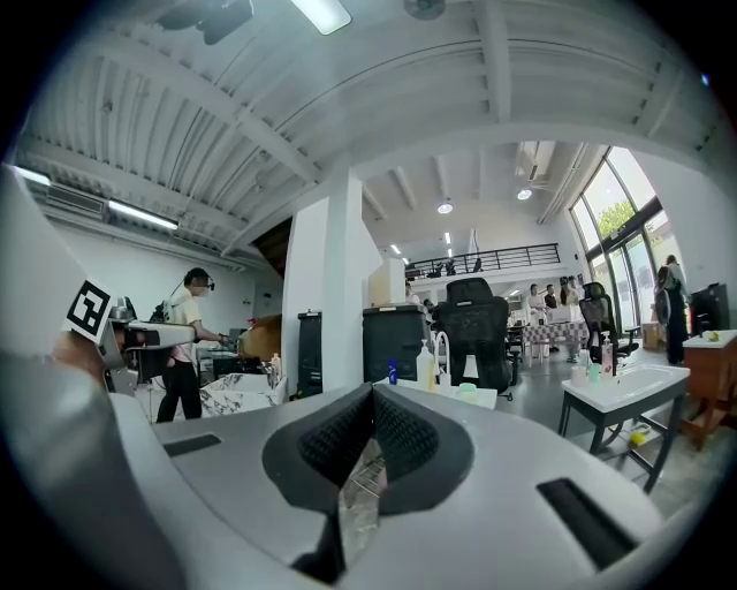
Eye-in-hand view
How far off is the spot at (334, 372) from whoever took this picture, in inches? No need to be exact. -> 46
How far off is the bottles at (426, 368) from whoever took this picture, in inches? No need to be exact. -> 35
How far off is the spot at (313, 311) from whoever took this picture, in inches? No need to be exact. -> 65
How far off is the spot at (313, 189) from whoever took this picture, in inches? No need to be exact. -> 67
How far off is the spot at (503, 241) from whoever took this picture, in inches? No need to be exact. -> 202
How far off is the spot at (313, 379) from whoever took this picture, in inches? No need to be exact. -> 61
